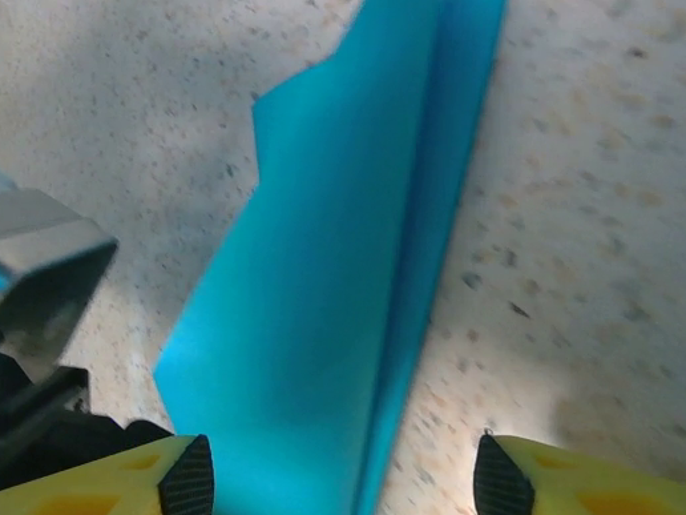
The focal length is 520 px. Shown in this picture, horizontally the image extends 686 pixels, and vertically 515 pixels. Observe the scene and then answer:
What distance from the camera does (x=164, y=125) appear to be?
0.683ft

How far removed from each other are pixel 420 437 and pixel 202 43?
14.9 centimetres

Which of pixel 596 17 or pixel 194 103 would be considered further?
pixel 194 103

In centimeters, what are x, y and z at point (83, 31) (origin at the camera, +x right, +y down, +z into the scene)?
(-13.6, -11.9, 27.1)

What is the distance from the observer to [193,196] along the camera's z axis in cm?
19.4

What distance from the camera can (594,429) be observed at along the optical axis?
9.2 cm

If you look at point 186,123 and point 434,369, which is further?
point 186,123

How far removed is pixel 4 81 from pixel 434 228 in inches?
17.20

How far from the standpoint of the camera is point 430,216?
11.3cm

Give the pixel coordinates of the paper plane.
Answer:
(334, 305)

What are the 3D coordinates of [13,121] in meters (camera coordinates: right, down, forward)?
(-0.252, -0.104, 0.393)

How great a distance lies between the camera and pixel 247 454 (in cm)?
12.3

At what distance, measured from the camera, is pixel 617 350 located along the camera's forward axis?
8.9 centimetres

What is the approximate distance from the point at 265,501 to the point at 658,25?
0.127 metres

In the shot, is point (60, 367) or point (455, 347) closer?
point (455, 347)

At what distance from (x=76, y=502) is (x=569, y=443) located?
8.3cm

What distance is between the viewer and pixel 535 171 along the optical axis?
0.098m

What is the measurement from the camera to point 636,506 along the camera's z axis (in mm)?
69
